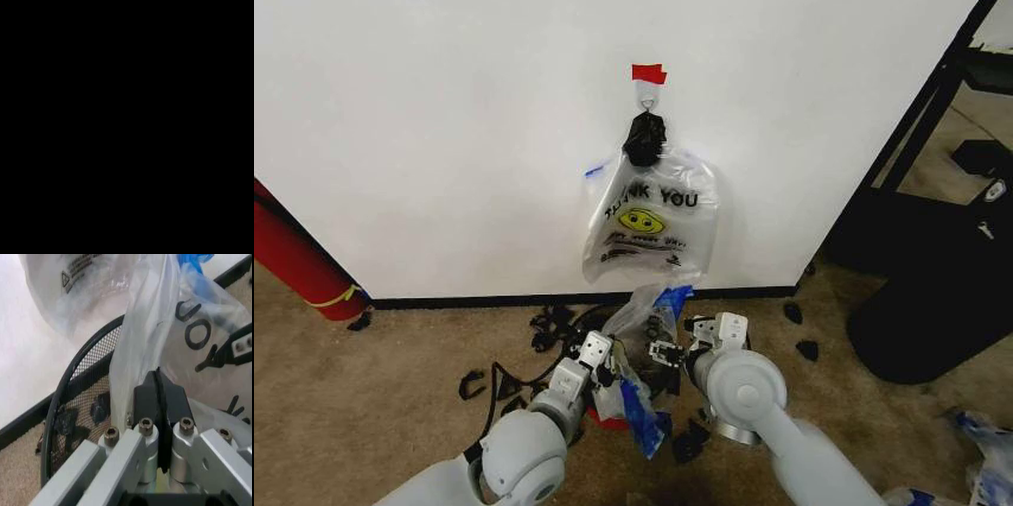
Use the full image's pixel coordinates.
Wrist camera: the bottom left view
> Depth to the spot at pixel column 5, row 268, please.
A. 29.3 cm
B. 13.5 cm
A
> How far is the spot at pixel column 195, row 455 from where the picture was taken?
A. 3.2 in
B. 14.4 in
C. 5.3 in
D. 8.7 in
A
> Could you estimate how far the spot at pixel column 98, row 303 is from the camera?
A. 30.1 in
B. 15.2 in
B
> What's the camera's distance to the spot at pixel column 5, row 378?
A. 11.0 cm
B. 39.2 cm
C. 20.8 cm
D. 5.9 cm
B
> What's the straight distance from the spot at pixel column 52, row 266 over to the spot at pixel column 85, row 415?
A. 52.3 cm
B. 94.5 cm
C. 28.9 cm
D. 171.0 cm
C
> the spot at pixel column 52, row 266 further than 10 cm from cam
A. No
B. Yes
B
